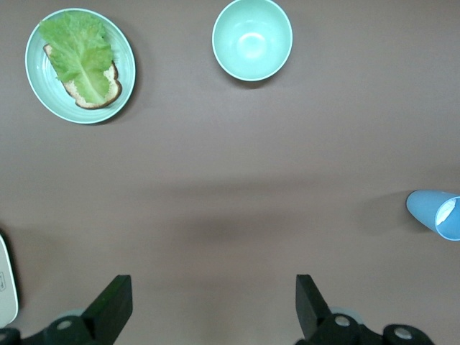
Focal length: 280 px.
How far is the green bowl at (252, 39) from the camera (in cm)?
47.6
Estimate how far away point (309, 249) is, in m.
0.59
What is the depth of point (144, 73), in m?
0.52
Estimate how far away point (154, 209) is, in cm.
57.2
